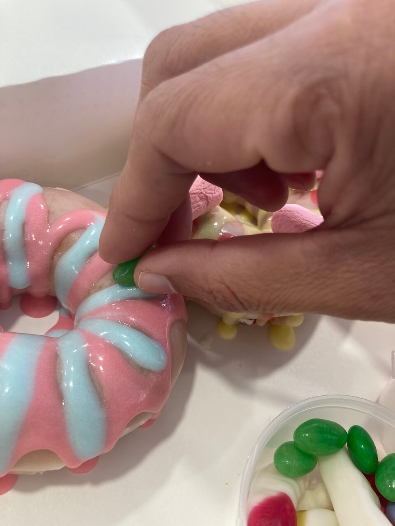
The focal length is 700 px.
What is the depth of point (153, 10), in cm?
29.9
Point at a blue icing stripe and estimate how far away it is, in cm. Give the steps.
Position in the image: (81, 398)
Endpoints: (69, 331), (90, 457)
Size in pixels = sqrt((90 - 69)**2 + (457 - 331)**2) = 128 px
True size ~ 3.8 cm
Depth = focal length * true size / size in pixels = 700 * 3.8 / 128 = 20.8 cm
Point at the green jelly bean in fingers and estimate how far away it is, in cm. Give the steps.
Position in the image: (127, 271)
Endpoints: (117, 283), (151, 246)
Size in pixels = sqrt((151 - 117)**2 + (283 - 246)**2) = 50 px
True size ~ 1.6 cm
Depth = focal length * true size / size in pixels = 700 * 1.6 / 50 = 22.4 cm
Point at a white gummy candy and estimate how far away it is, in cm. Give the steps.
Position in the image: (274, 486)
Endpoints: (249, 490), (307, 483)
Size in pixels = sqrt((307 - 249)**2 + (490 - 483)**2) = 58 px
True size ~ 1.9 cm
Depth = focal length * true size / size in pixels = 700 * 1.9 / 58 = 22.9 cm
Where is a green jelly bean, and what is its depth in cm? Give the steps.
Position in the image: (320, 437)
Endpoints: (293, 436), (346, 439)
Size in pixels = sqrt((346 - 293)**2 + (439 - 436)**2) = 53 px
True size ~ 1.7 cm
Depth = focal length * true size / size in pixels = 700 * 1.7 / 53 = 22.5 cm
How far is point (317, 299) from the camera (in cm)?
17.4
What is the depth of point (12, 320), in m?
0.26
